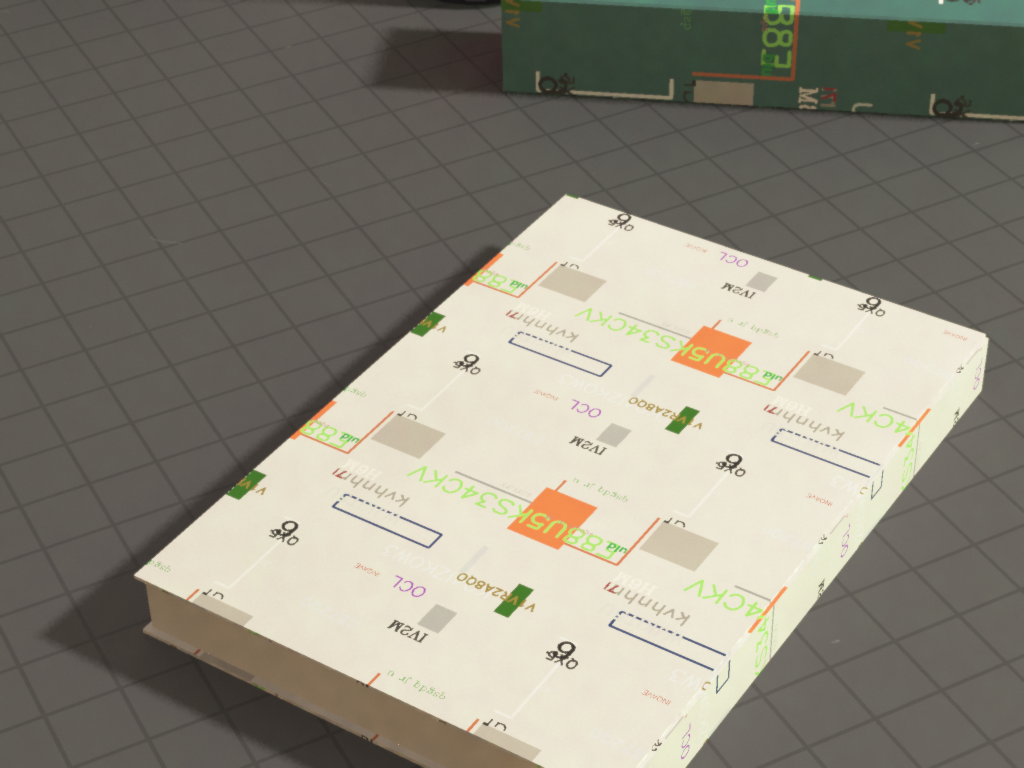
1. Measure point 637,241 to point 931,647, straight line. (in cm) Round it. Reply in plain English.
distance from point 637,241 to point 931,647 is roughly 17 cm
2. Which one is more distant from the lens: point 697,742 or point 881,54? Reply in plain English.
Measured from the camera, the farther of point 697,742 and point 881,54 is point 881,54.
3. How far into the scene is point 709,545, counting from the camera (cm)? Round it. Reply in plain English.
The distance from the camera to point 709,545 is 56 cm.
4. Need depth of point 637,241 from the camera. (in cm) Round it. Reply in plain English.
The distance between the lens and point 637,241 is 67 cm.
5. At what distance from the camera does point 793,271 appear (cm)? Round it. Reply in plain English.
Point 793,271 is at a depth of 66 cm.
6. what is distance of point 931,647 to the camera
(in cm) Round it. Reply in plain English.
The depth at point 931,647 is 56 cm.
7. the depth at point 857,489 (cm)? Round it. Reply in plain English.
In this image, the depth of point 857,489 is roughly 58 cm.
